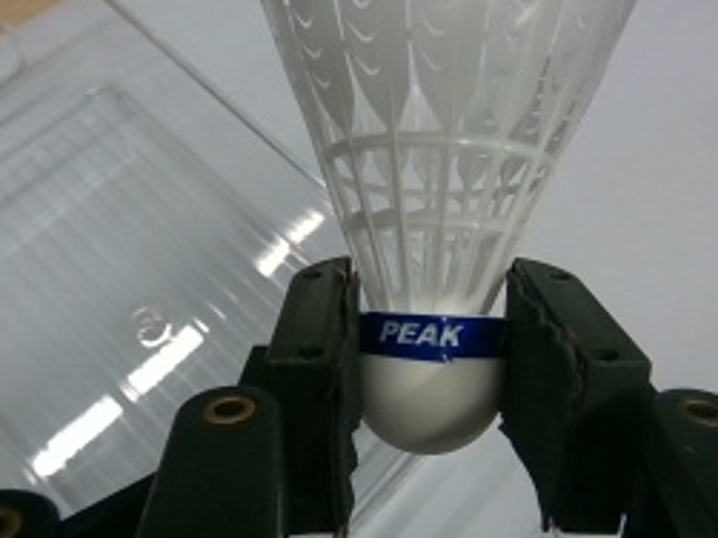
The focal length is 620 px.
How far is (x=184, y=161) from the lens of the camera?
0.325m

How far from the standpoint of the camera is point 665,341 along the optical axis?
0.305 metres

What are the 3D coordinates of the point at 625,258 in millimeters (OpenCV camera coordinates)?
(140, -5, 323)

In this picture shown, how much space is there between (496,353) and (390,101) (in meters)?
0.040

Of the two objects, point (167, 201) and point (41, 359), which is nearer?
point (41, 359)

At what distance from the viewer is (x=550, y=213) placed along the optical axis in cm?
33.1

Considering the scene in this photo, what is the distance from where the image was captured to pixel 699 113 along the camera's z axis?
368mm

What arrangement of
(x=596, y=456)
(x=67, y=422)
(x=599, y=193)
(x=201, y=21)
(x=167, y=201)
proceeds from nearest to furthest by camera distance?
(x=596, y=456) < (x=67, y=422) < (x=167, y=201) < (x=599, y=193) < (x=201, y=21)

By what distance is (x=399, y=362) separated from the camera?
0.092 metres

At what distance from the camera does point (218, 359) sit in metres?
0.284

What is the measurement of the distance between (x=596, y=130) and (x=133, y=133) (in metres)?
0.256

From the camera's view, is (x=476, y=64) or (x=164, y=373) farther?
(x=164, y=373)

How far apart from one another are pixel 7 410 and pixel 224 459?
0.250 m

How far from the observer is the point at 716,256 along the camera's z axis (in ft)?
1.075

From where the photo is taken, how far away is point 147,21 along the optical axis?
36.1 cm

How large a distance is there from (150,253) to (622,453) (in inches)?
10.46

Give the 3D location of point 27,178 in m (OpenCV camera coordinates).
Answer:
(-0.165, -0.045, 0.314)

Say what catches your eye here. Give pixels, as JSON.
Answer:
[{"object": "clear tray", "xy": [52, 279]}]
